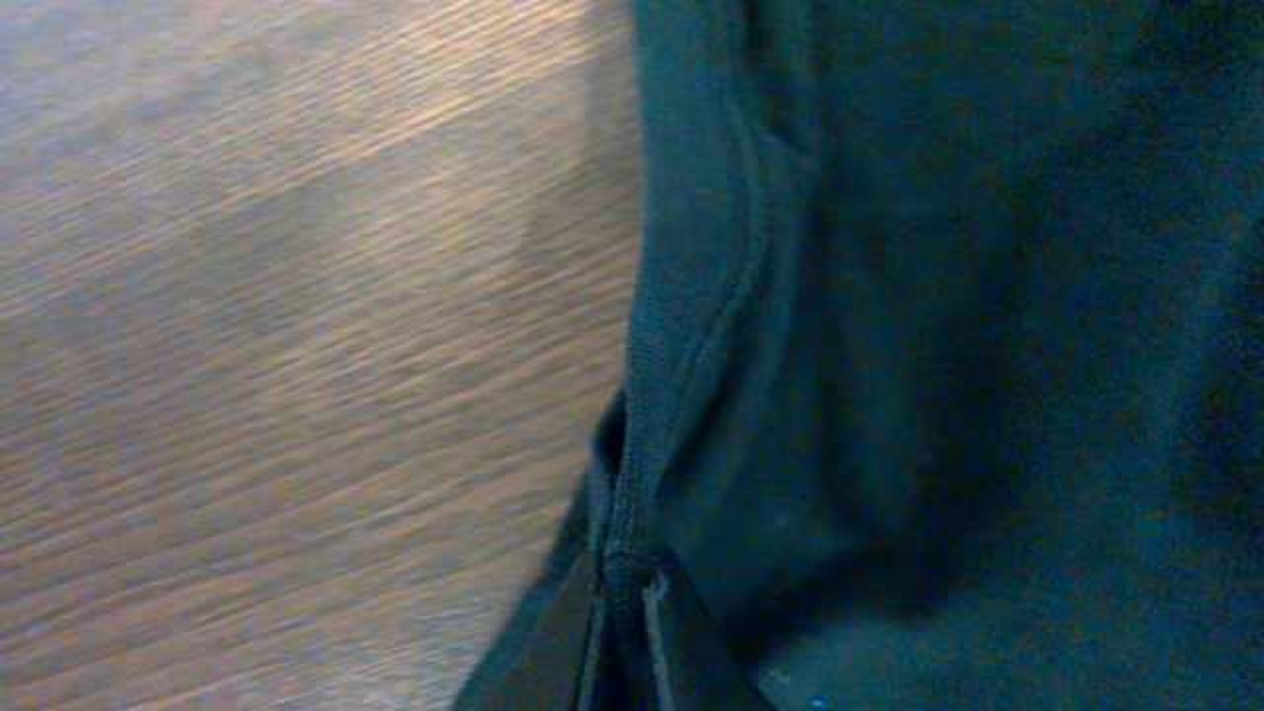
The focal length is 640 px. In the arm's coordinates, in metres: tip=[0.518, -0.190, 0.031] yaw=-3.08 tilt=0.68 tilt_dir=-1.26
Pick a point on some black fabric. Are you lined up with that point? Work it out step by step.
Black fabric: at (933, 431)
Where the gripper would land if lowered vertically: (660, 559)
Gap right in the picture ≈ 0.052 m
Gap up in the picture ≈ 0.025 m
Picture right, in the arm's axes = (cos(yaw), sin(yaw)) = (cos(-3.08), sin(-3.08)) = (-0.998, -0.062)
Picture up, in the arm's axes = (-sin(yaw), cos(yaw)) = (0.062, -0.998)
Move = gap right × picture right + gap up × picture up = 0.052 × (-0.998, -0.062) + 0.025 × (0.062, -0.998) = (-0.050, -0.028) m
Goal = tip + move = (0.518, -0.190) + (-0.050, -0.028) = (0.468, -0.218) m
Distance to move = √((-0.050)² + (-0.028)²) = 0.057 m
Lined up (within 0.02 m)? 0.057 ≥ 0.02, so no
